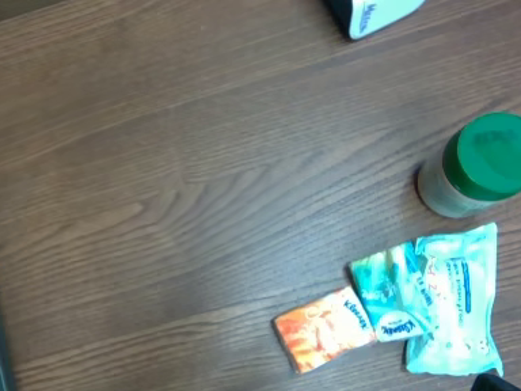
Quick one: in the image, is the orange packet right of the jar or left of it? Answer in JSON. Answer: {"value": "left"}
Does the orange packet need to move down or up in the image so that it reaches the jar? Answer in JSON. Answer: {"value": "up"}
Is the orange packet narrower than a width of 0.9 inches? Answer in JSON. Answer: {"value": false}
